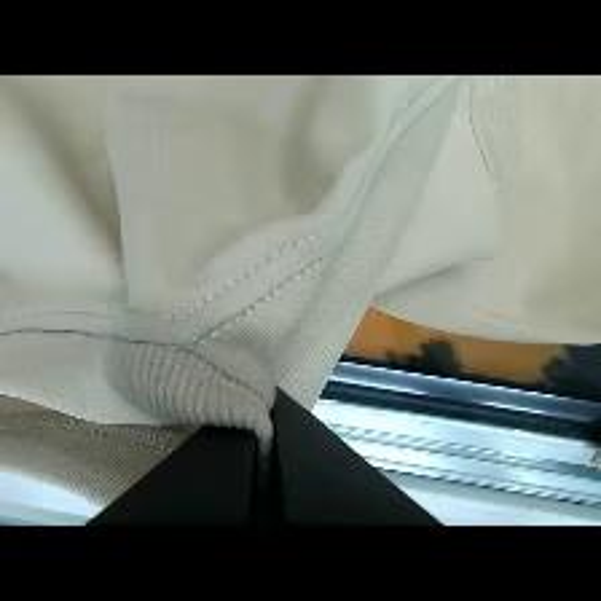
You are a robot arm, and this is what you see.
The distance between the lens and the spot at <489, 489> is 36.7 centimetres.
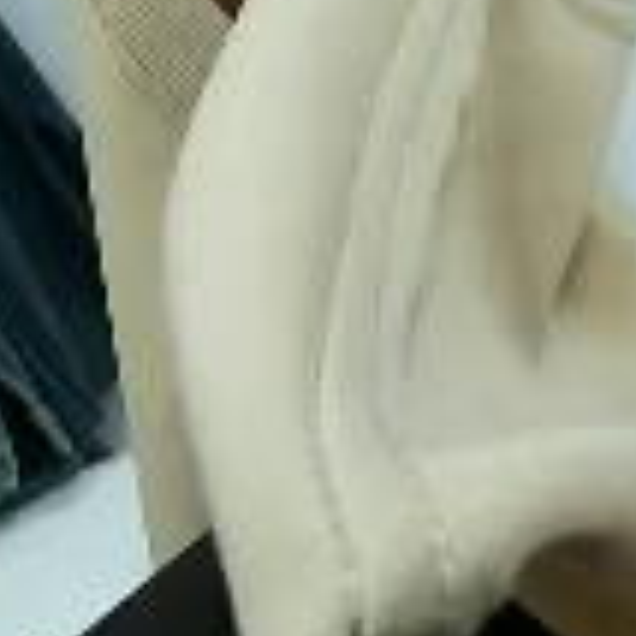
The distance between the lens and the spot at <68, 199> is 130.0 centimetres.
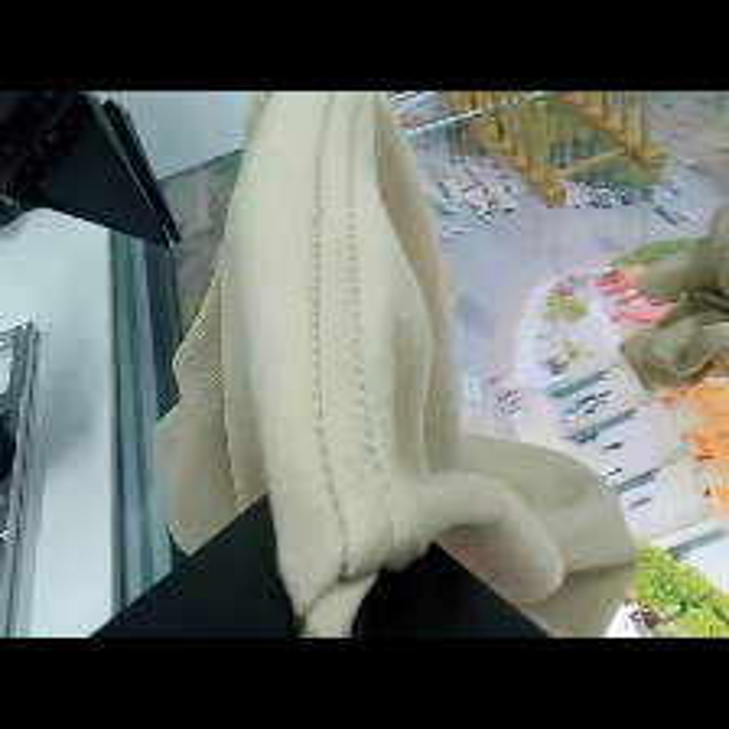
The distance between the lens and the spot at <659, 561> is 44.4 centimetres.
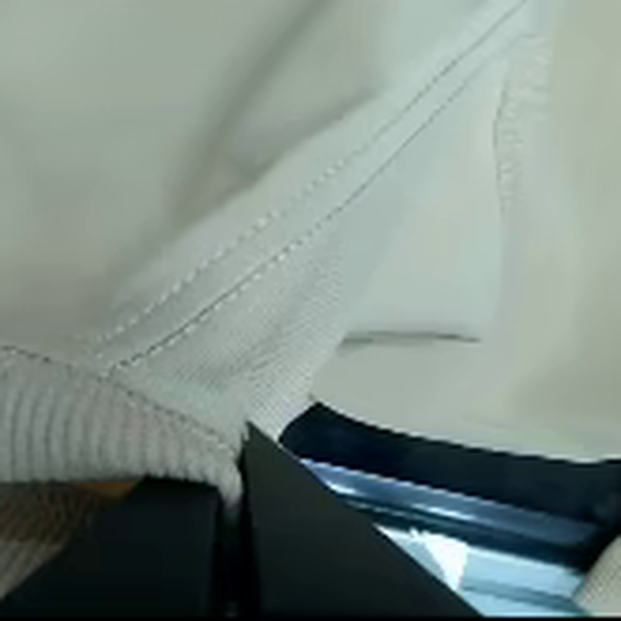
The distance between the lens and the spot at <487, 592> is 40.5 centimetres.
